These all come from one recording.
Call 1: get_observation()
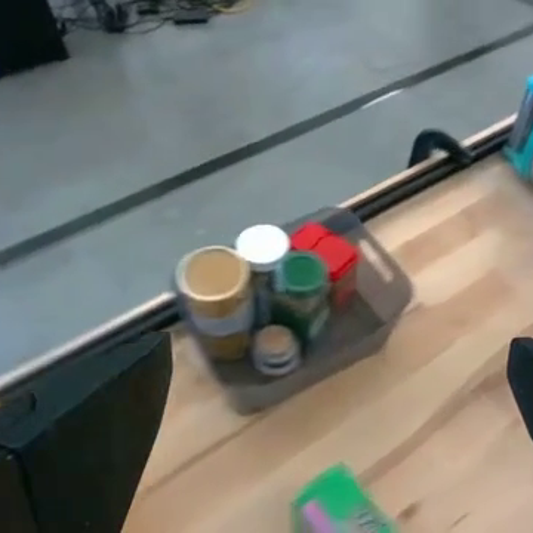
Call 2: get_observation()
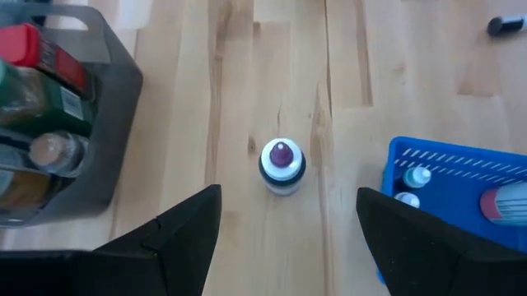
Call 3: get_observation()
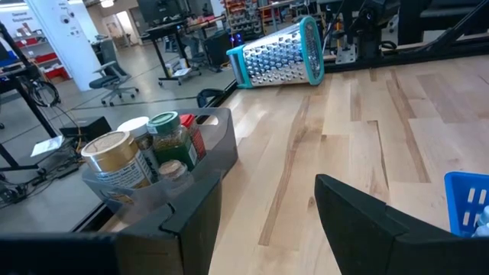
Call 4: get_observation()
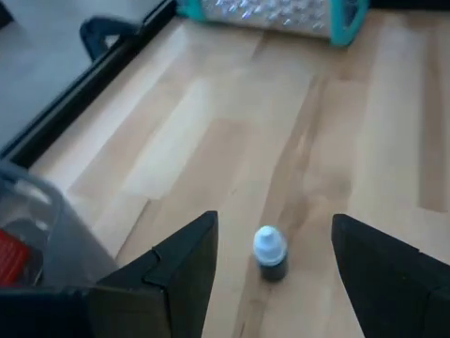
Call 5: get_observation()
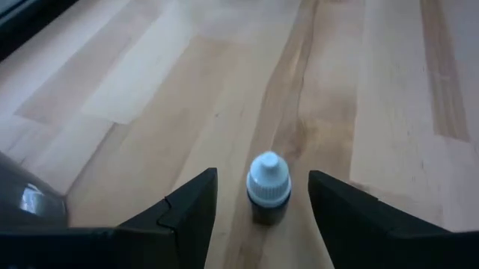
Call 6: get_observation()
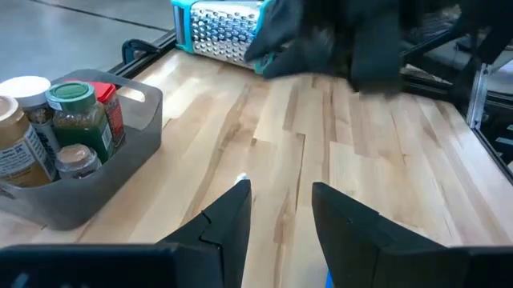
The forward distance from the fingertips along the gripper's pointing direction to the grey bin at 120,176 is 18.8 centimeters.
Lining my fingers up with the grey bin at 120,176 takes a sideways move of 18.0 centimeters left.
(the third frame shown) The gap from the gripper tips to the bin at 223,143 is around 26.1 centimeters.
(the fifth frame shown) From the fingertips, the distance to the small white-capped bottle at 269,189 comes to 2.1 centimeters.
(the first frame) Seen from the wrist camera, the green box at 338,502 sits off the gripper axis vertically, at 17.6 centimeters down.
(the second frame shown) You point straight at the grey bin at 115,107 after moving 16.1 centimeters left and 0.6 centimeters up.
